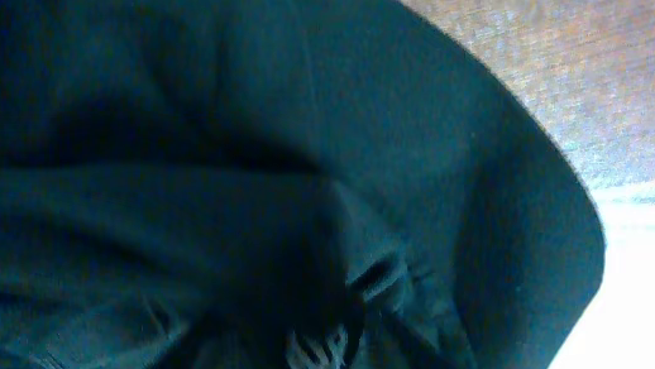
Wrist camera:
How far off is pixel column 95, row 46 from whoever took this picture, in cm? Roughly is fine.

13 centimetres.

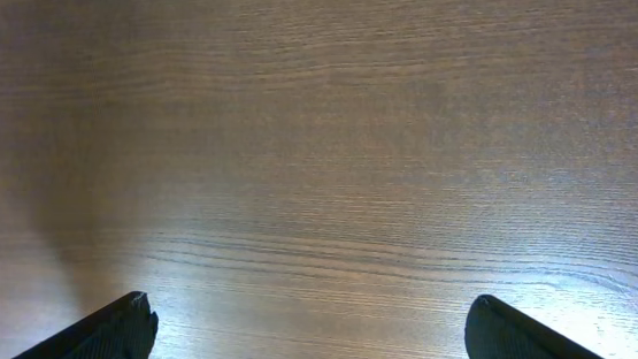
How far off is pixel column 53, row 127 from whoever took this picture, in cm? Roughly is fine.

38 centimetres.

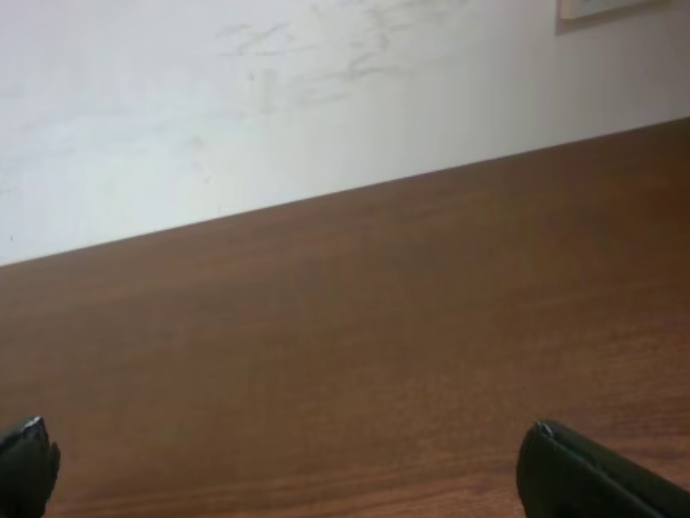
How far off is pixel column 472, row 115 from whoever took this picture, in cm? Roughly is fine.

61 centimetres.

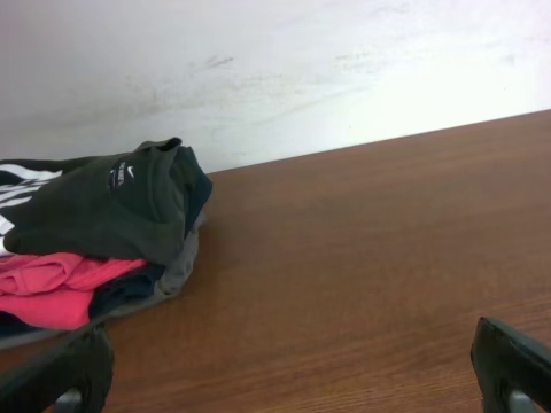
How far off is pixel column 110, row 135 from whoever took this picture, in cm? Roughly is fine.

60 centimetres.

